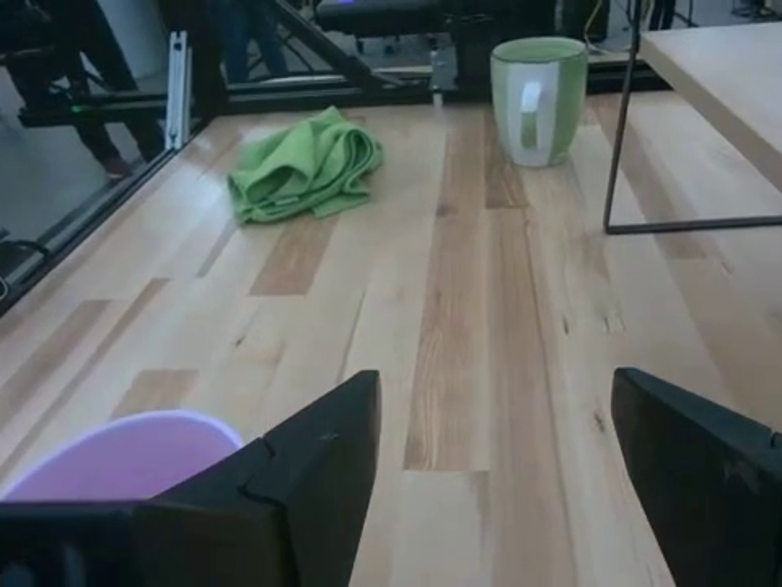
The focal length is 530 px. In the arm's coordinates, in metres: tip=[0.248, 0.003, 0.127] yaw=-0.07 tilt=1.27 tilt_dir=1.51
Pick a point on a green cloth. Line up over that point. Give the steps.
Green cloth: at (302, 170)
Going straight down, the gripper lands: below the picture
Error right in the picture ≈ -0.144 m
Error up in the picture ≈ 0.364 m
Picture right, in the arm's axes = (cos(yaw), sin(yaw)) = (cos(-0.07), sin(-0.07)) = (0.998, -0.070)
Picture up, in the arm's axes = (-sin(yaw), cos(yaw)) = (0.070, 0.998)
Move = error right × picture right + error up × picture up = -0.144 × (0.998, -0.070) + 0.364 × (0.070, 0.998) = (-0.118, 0.373) m
New position = tip + move = (0.248, 0.003) + (-0.118, 0.373) = (0.130, 0.376) m
Length of the move = √((-0.118)² + 0.373²) = 0.391 m
Lined up to begin with (within 0.02 m)? 0.391 ≥ 0.02, so no
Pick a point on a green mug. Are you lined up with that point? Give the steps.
Green mug: at (540, 64)
Going straight down, the gripper lands: below the picture
Error right in the picture ≈ 0.066 m
Error up in the picture ≈ 0.403 m
Picture right, in the arm's axes = (cos(yaw), sin(yaw)) = (cos(-0.07), sin(-0.07)) = (0.998, -0.070)
Picture up, in the arm's axes = (-sin(yaw), cos(yaw)) = (0.070, 0.998)
Move = error right × picture right + error up × picture up = 0.066 × (0.998, -0.070) + 0.403 × (0.070, 0.998) = (0.094, 0.398) m
New position = tip + move = (0.248, 0.003) + (0.094, 0.398) = (0.342, 0.401) m
Length of the move = √(0.094² + 0.398²) = 0.409 m
Lined up (within 0.02 m)? 0.409 ≥ 0.02, so no
